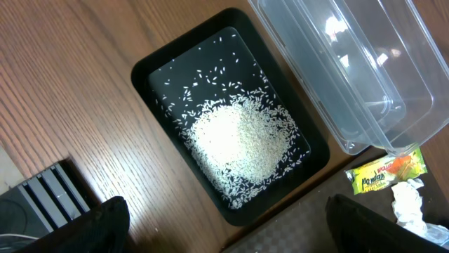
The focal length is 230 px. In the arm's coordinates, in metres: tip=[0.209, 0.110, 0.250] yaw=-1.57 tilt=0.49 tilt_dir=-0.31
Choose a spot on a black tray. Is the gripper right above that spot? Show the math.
Black tray: pixel (229, 21)
Spot straight below the gripper: (198, 150)
Offset right in the picture ~ 0.046 m
Offset up in the picture ~ 0.198 m
Picture right, in the arm's axes = (cos(yaw), sin(yaw)) = (cos(-1.57), sin(-1.57)) = (0.001, -1.000)
Picture up, in the arm's axes = (-sin(yaw), cos(yaw)) = (1.000, 0.001)
Move = offset right * picture right + offset up * picture up = 0.046 * (0.001, -1.000) + 0.198 * (1.000, 0.001) = (0.198, -0.046) m
New position = tip + move = (0.209, 0.110) + (0.198, -0.046) = (0.407, 0.064) m
Distance to move = sqrt(0.198**2 + (-0.046)**2) = 0.203 m
Lined up (within 0.02 m)? 0.203 >= 0.02, so no
